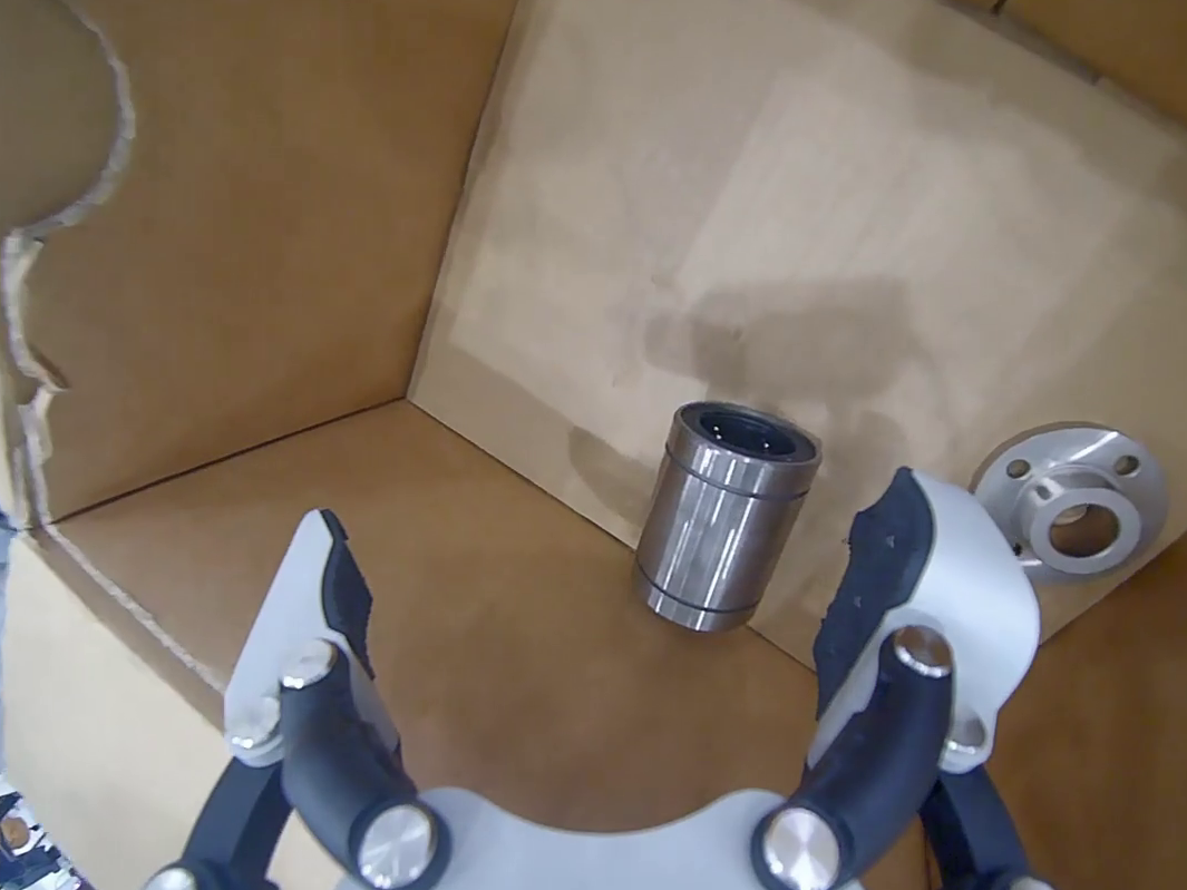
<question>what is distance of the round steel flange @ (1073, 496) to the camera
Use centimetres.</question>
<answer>The round steel flange @ (1073, 496) lies at roughly 16.0cm from the camera.</answer>
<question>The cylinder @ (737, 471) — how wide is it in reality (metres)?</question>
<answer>The breadth of the cylinder @ (737, 471) is about 0.044m.</answer>
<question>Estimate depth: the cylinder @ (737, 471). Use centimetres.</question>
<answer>The distance between the lens and the cylinder @ (737, 471) is 15.2cm.</answer>
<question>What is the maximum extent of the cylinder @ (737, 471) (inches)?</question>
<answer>From one end to the other, the cylinder @ (737, 471) is roughly 3.0in.</answer>
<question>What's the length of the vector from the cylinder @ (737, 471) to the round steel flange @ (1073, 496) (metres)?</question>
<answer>In the real scene, the cylinder @ (737, 471) and the round steel flange @ (1073, 496) are separated by 0.111m, point to point.</answer>
